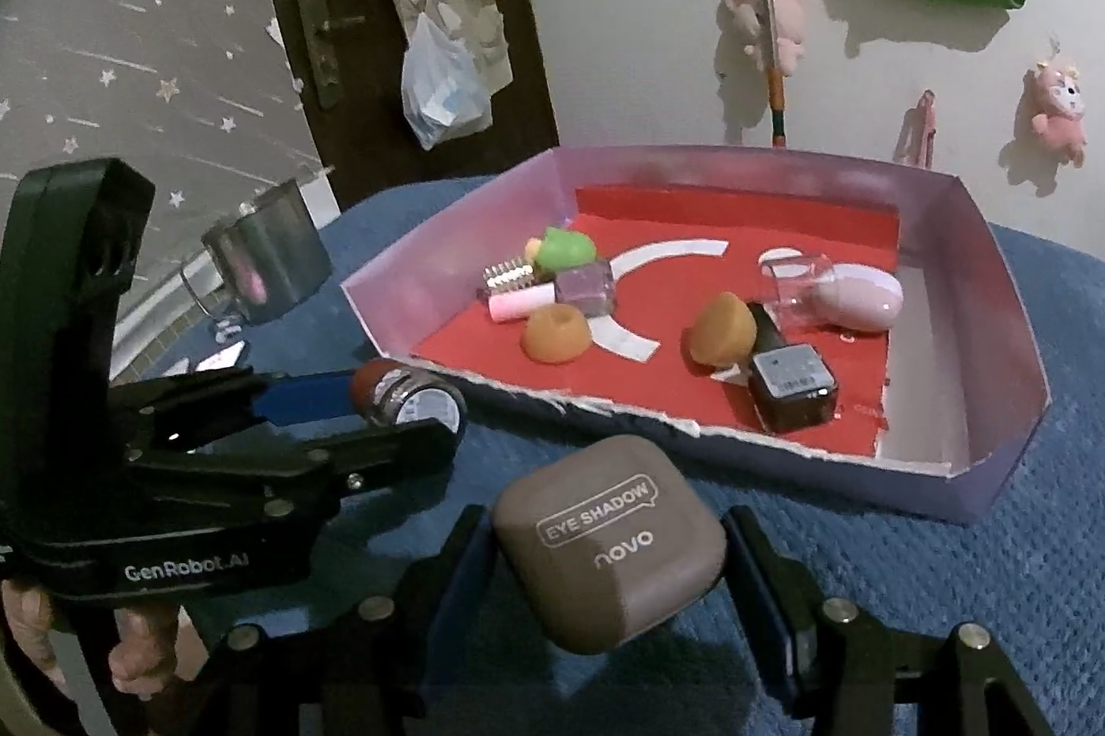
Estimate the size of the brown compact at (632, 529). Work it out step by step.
Actual size ≈ 4.6 cm
Edges: (522, 586), (696, 496)
Apparent size = √((696 - 522)² + (586 - 496)²) = 196 px
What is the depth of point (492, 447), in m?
0.223
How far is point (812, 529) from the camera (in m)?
0.163
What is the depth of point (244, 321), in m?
0.404
